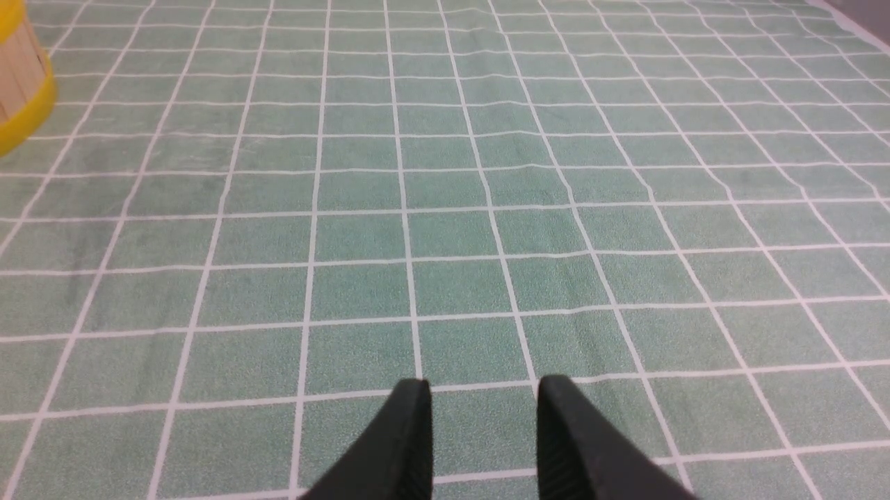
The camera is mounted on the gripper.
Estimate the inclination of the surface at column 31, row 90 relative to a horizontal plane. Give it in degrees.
90
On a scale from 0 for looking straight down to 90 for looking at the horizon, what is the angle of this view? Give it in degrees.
48
